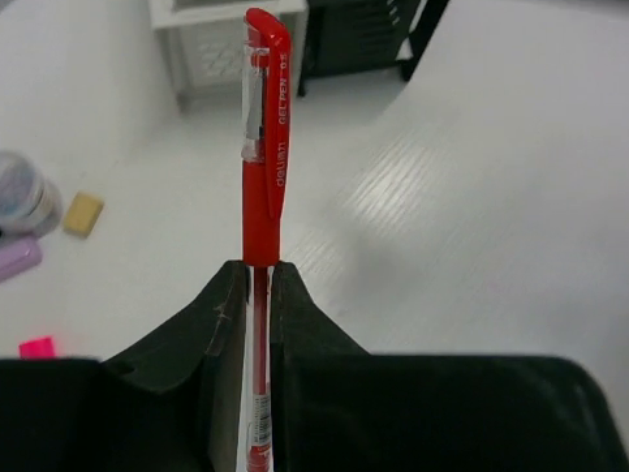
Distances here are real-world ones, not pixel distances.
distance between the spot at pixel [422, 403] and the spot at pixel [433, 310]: 41 cm
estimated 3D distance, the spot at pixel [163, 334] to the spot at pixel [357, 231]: 36 cm
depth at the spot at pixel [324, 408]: 3 cm
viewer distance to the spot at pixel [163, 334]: 9 cm
